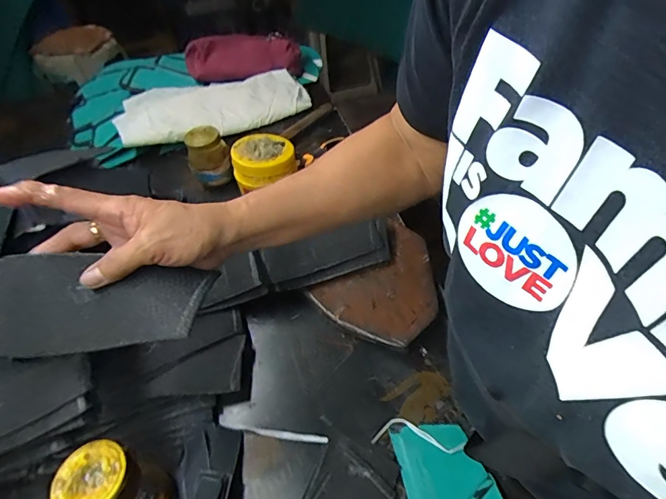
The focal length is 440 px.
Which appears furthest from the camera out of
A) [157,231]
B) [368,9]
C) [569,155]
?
[368,9]

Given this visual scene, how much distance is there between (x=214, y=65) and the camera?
0.880 meters

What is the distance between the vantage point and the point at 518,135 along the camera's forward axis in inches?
8.13

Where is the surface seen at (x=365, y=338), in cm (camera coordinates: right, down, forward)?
(4.1, 11.0, 53.5)

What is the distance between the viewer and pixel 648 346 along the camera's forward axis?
161mm

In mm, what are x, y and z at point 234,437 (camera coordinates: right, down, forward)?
(-104, 202, 479)

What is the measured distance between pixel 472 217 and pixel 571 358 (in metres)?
0.089

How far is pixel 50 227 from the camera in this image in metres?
0.568

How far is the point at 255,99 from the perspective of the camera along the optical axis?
851 millimetres

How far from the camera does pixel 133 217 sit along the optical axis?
348 millimetres

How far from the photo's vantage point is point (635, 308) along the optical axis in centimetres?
16.7

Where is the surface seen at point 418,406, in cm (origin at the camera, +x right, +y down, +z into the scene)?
(9.6, 17.5, 47.9)

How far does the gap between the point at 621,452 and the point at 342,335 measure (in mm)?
380

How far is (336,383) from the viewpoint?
511 millimetres

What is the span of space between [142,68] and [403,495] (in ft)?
2.918

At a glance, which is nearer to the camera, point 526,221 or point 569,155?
point 569,155

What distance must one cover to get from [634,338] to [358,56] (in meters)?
2.064

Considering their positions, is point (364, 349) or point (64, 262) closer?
point (64, 262)

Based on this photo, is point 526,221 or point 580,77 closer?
point 580,77

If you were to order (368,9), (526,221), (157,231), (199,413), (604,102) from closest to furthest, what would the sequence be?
(604,102) → (526,221) → (157,231) → (199,413) → (368,9)

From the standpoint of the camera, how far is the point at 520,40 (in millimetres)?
199

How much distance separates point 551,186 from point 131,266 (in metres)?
0.295

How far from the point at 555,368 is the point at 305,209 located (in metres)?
0.238
